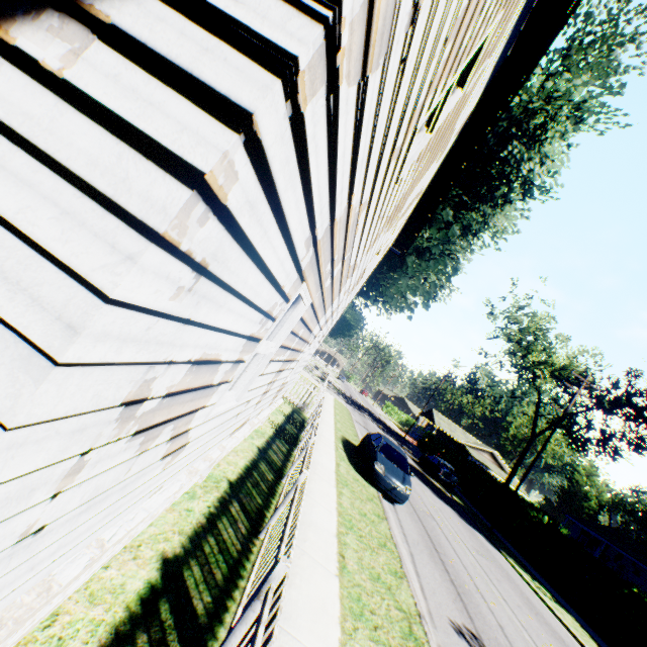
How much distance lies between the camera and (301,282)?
3.01 m

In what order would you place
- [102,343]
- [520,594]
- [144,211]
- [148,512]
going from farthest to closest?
[520,594] > [148,512] > [102,343] > [144,211]

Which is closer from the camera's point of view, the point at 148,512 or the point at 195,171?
the point at 195,171

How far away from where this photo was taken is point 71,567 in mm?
2055

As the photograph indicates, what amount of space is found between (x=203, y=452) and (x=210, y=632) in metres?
1.82

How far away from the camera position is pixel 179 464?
10.6 feet

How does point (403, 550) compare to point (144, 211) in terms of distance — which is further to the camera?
point (403, 550)

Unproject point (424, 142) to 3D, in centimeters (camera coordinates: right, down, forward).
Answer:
(132, -239, 425)

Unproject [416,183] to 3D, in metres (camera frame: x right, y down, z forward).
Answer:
(1.80, -2.72, 6.29)

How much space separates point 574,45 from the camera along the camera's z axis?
56.4 feet

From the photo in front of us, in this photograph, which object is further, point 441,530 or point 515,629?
point 441,530

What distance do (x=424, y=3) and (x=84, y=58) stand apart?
1.57m

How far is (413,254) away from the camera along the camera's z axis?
18141 mm

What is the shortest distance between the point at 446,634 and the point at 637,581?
139 ft

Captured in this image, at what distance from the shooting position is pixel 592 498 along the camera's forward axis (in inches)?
2704

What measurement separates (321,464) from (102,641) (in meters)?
8.44

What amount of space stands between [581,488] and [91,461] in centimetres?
10007

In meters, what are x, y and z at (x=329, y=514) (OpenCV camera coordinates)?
(0.13, 4.55, 7.72)

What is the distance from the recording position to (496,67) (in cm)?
612

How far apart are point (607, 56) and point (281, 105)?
25.1 m

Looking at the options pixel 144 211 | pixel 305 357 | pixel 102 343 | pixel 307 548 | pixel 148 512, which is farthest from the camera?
pixel 305 357

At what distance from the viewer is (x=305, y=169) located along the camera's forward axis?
1591 mm

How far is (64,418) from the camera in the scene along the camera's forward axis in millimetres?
1127
